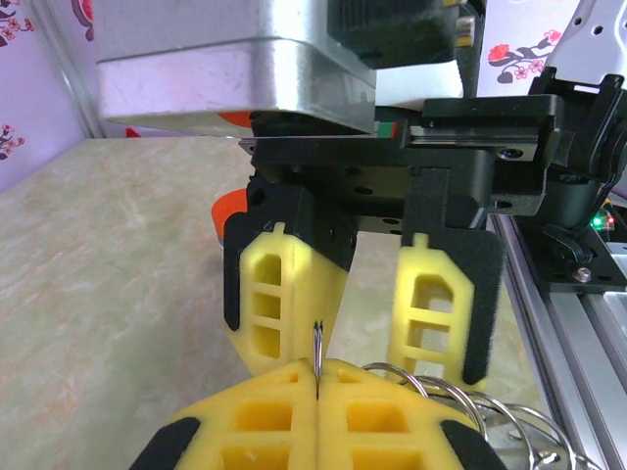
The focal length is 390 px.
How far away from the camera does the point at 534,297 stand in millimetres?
335

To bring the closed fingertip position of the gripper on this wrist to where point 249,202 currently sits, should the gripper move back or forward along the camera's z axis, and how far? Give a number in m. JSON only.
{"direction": "forward", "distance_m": 0.029}

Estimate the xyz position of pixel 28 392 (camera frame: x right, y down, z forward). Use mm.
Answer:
(-226, 125, 302)

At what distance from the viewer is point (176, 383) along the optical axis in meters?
0.296

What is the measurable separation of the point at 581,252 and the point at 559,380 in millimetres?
125

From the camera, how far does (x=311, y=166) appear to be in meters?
0.116

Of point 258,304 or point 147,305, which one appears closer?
point 258,304

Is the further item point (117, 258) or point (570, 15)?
point (570, 15)

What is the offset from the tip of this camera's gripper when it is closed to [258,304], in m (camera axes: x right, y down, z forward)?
(-0.019, -0.008, 0.028)

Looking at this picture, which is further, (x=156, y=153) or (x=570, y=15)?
(x=156, y=153)

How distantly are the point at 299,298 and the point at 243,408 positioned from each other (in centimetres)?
5.0

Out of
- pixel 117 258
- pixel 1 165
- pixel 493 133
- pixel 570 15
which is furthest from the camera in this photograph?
pixel 1 165

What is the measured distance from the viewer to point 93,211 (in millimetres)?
525

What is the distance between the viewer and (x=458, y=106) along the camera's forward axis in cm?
10.4

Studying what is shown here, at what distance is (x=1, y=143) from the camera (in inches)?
24.37

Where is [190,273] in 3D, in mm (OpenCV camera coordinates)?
(-128, 41, 401)

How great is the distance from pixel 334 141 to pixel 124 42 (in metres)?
0.062

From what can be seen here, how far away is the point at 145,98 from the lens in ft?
0.225

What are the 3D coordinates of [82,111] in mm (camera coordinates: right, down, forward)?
(-461, -247, 761)

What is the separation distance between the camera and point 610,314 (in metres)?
0.309

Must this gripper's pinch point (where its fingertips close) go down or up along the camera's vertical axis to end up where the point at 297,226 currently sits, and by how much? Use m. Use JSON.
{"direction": "up", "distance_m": 0.032}

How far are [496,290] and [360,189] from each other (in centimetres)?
5.2

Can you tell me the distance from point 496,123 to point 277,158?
0.062m

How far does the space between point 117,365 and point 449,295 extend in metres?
0.304

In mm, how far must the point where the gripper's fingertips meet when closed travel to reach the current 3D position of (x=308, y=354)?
32

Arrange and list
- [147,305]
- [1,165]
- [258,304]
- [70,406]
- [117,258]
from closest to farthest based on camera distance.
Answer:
[258,304], [70,406], [147,305], [117,258], [1,165]

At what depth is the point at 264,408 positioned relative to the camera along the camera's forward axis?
0.072m
